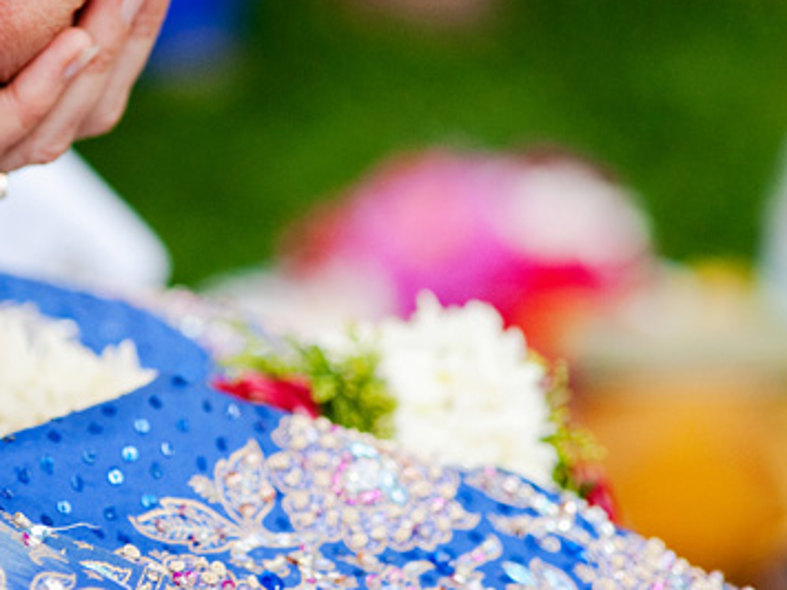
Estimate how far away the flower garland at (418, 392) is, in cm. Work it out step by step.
Endpoints: (226, 362), (603, 479)
True size ≈ 9.3 cm
Size in pixels = sqrt((603 - 226)^2 + (479 - 362)^2) = 395 px
Focal length ≈ 4190 px
Depth = focal length * true size / size in pixels = 4190 * 9.3 / 395 = 98.7 cm
